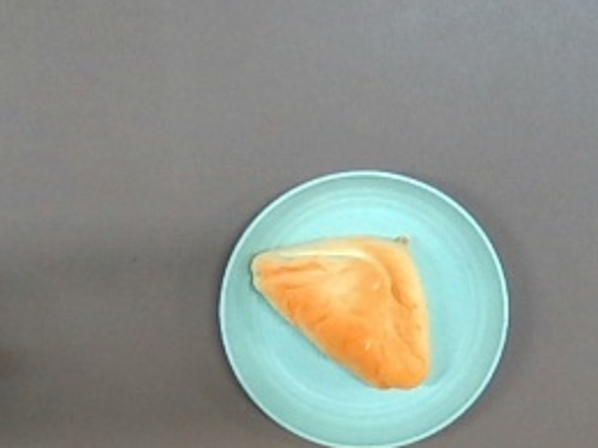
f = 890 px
Input: How far from the camera would you say the point at [339, 67] is?
Output: 61.4 centimetres
Input: The point at [564, 65] — depth?
Output: 60.3 centimetres
Input: What's the camera's distance to the point at [311, 164]?
Output: 62.3 centimetres
Input: what depth is the point at [477, 258] at
Output: 61.0 centimetres
Input: Find the depth of the point at [97, 233].
Output: 64.0 centimetres
Input: Tell me if the point at [550, 233] is beyond 43 centimetres from the camera.
Output: yes
Input: Kindly provide the distance between the point at [564, 65] and the point at [311, 164].
Output: 18.3 centimetres
